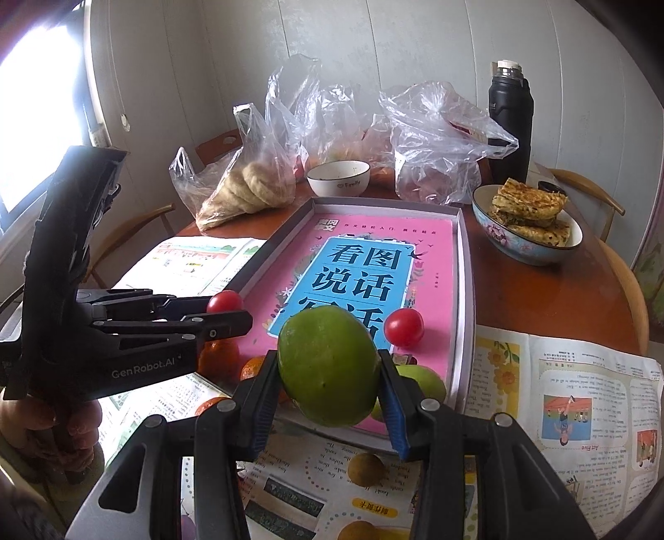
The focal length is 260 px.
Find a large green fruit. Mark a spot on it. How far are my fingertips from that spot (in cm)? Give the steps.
Where the fingertips would meet: at (331, 360), depth ≈ 12.9 cm
Large green fruit: at (328, 355), depth ≈ 9.2 cm
Forward = object depth - fingertip depth = 9.2 - 12.9 = -3.7 cm
Right of the fingertips ≈ -0.1 cm
Down from the fingertips ≈ -1.3 cm
Distance = √(forward² + right² + down²) = √((-3.7)² + (-0.1)² + (-1.3)²) = 3.9 cm
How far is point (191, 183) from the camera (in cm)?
39.2
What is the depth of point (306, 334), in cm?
9.9
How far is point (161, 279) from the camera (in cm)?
35.9
